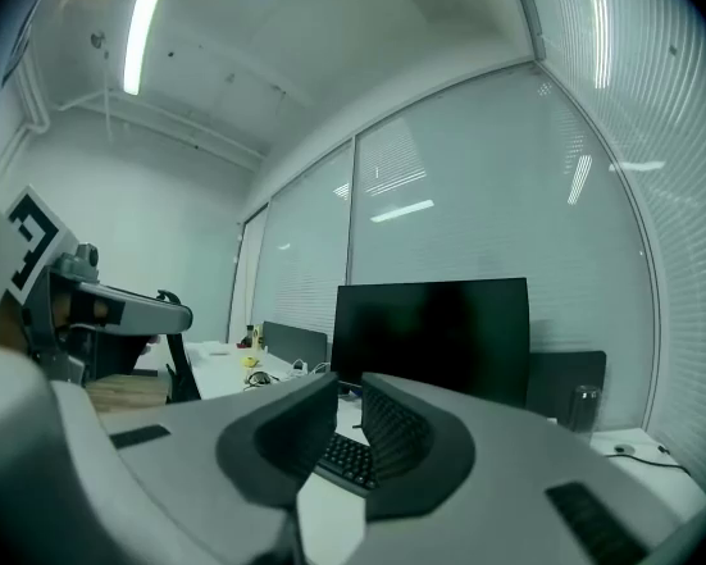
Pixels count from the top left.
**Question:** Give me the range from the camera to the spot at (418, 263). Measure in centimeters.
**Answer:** Maybe 79.5 centimeters.

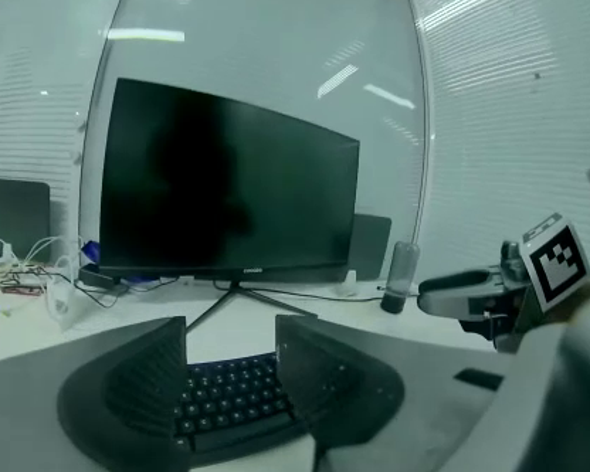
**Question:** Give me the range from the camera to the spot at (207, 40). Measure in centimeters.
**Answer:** Maybe 45.0 centimeters.

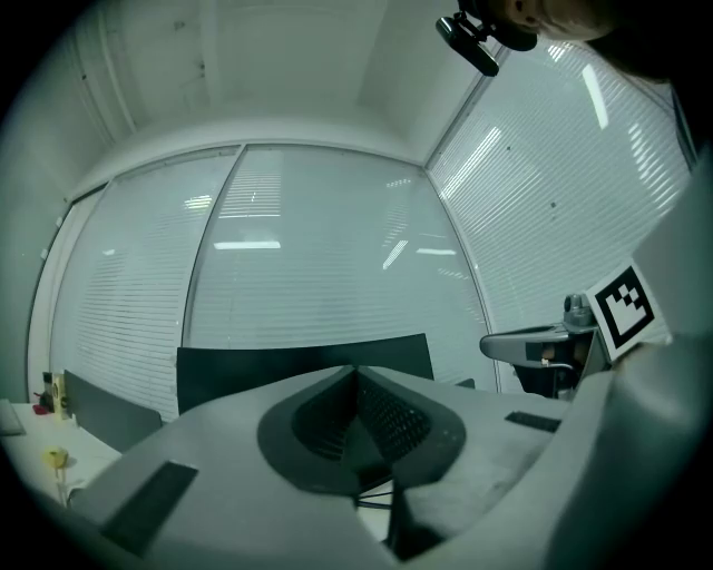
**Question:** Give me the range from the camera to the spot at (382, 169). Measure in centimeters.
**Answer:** Maybe 95.7 centimeters.

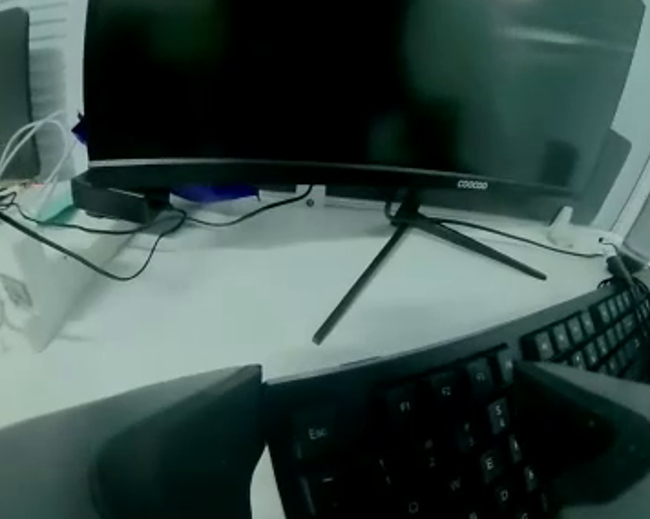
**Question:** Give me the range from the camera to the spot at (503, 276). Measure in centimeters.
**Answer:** Maybe 30.6 centimeters.

